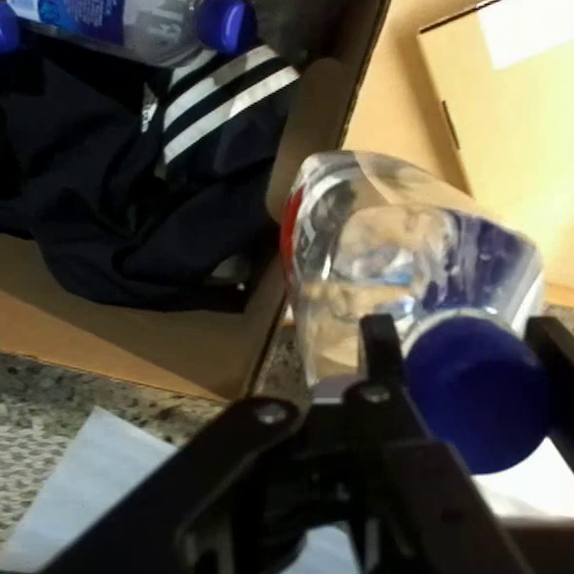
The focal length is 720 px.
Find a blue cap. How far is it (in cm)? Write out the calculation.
Position in the image: (472, 367)
Endpoints: (439, 323), (524, 459)
Size in pixels = √((524 − 439)² + (459 − 323)²) = 160 px
Actual size ≈ 3.4 cm
Depth = focal length × actual size ÷ size in pixels = 720 × 3.4 ÷ 160 = 15.3 cm
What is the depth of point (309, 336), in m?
0.20
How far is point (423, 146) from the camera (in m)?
0.65
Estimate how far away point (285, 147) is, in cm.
44.0
